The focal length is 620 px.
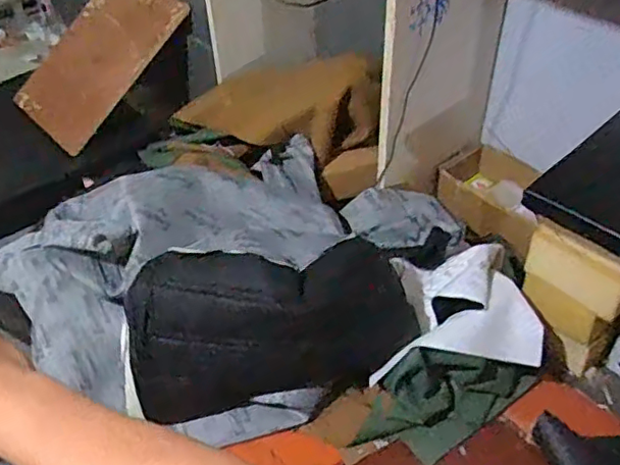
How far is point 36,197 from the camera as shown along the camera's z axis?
4.285 feet

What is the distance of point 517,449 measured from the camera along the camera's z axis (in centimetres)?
88.4

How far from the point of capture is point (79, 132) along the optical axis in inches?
51.85

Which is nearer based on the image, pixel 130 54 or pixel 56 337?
pixel 56 337

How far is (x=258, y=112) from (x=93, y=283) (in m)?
0.476

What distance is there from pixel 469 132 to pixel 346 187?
0.279 m

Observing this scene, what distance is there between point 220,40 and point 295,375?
72.0 cm

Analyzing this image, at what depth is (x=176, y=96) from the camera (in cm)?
142.4

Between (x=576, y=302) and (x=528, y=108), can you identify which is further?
(x=528, y=108)

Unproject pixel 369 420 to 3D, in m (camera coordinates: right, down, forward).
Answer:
(0.090, 0.283, 0.929)

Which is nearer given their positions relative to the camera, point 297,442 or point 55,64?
point 297,442

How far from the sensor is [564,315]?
0.943m

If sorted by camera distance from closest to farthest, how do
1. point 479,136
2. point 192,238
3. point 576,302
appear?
1. point 576,302
2. point 192,238
3. point 479,136

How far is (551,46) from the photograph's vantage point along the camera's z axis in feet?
3.329

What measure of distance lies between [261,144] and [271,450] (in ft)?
1.916

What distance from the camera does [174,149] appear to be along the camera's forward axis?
1.328 meters

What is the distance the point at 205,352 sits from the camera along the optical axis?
35.95 inches

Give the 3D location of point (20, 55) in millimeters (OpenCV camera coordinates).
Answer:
(-827, -506, 1766)

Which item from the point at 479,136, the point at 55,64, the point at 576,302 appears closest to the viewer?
the point at 576,302

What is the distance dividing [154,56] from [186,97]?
14.3 centimetres

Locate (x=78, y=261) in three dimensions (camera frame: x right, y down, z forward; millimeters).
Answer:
(-368, 46, 980)

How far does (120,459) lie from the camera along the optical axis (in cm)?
32.8

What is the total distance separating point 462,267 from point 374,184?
0.231 metres
